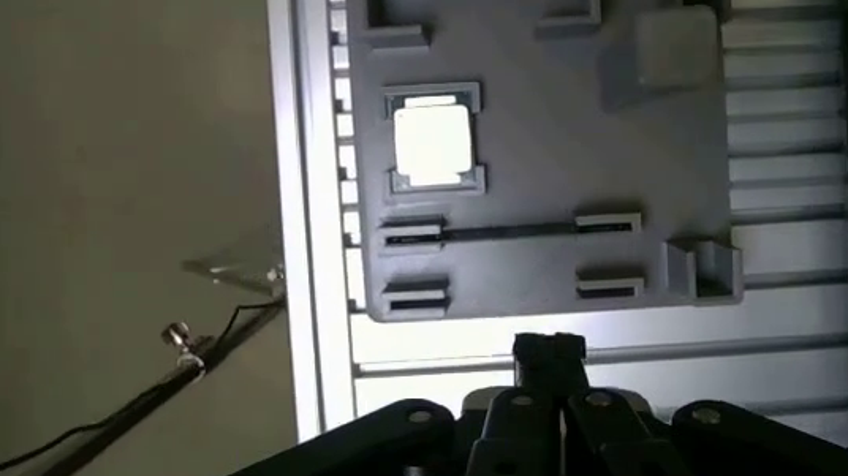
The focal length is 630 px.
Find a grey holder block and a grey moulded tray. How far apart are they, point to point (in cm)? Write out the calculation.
Grey holder block: pixel (701, 269), depth ~ 34.5 cm
Grey moulded tray: pixel (540, 92), depth ~ 35.5 cm
Gap in the image plane ~ 13.3 cm
Depth gap = 35.5 - 34.5 = 1.0 cm
Distance = sqrt(gap in the image plane**2 + depth gap**2) = sqrt(13.3**2 + 1.0**2) = 13.3 cm
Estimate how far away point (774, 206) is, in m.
0.367
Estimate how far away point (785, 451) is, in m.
0.093
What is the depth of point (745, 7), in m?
0.363
